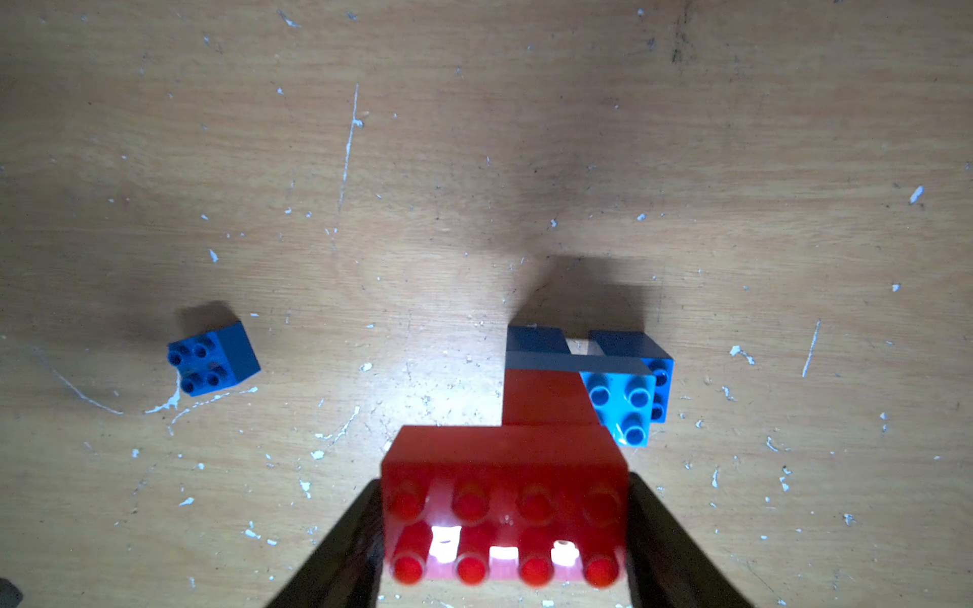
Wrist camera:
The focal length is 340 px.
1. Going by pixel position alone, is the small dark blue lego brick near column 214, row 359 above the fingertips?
Yes.
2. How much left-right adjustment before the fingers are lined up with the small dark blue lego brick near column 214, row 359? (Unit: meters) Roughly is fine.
0.16 meters left.
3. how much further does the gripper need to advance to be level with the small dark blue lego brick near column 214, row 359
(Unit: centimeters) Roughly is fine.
Roughly 9 centimeters.
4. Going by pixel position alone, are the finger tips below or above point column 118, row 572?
Above.
